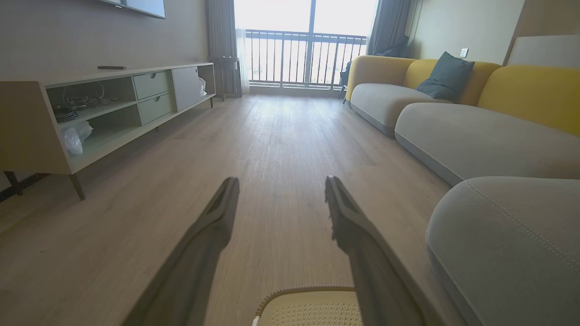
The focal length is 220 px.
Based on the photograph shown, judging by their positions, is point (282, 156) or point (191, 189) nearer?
point (191, 189)

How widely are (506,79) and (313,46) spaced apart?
8.642ft

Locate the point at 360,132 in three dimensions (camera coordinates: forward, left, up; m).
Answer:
(1.970, -0.638, 0.211)

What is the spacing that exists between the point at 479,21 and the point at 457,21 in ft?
0.983

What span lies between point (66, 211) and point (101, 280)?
0.469 meters

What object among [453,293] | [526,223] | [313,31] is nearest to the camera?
[526,223]

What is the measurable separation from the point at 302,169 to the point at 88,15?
159.6 centimetres

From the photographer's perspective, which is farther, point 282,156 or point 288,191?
point 282,156

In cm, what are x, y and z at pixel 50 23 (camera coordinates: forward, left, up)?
(105.7, 122.1, 68.5)

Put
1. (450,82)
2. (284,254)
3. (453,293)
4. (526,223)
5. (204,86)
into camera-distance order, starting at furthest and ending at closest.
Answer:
(204,86) → (450,82) → (284,254) → (453,293) → (526,223)

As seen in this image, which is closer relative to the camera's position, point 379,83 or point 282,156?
point 282,156

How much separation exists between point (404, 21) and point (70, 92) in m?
3.799

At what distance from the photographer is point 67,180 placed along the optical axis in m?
1.071

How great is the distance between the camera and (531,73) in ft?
4.056

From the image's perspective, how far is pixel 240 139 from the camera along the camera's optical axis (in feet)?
5.516

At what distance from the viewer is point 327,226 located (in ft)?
2.837

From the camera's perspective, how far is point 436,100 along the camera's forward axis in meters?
1.669

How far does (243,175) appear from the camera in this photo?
1193 mm

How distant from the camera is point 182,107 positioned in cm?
174.7

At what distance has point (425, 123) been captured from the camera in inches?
52.77

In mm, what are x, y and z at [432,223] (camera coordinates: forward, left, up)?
(648, -428, -200)

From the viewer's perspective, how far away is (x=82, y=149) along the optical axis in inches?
36.94

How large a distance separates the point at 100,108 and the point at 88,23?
2.228ft
